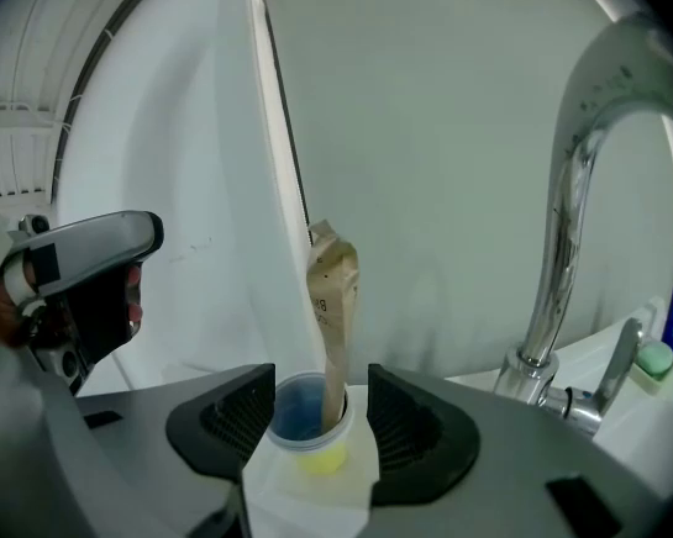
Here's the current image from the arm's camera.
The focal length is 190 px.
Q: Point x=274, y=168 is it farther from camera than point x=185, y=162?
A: Yes.
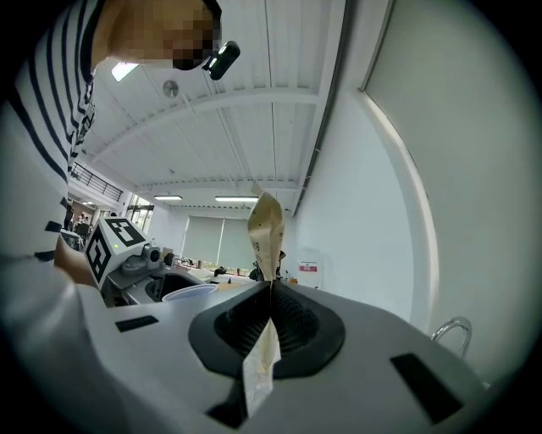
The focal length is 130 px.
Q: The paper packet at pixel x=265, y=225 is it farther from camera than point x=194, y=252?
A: No.
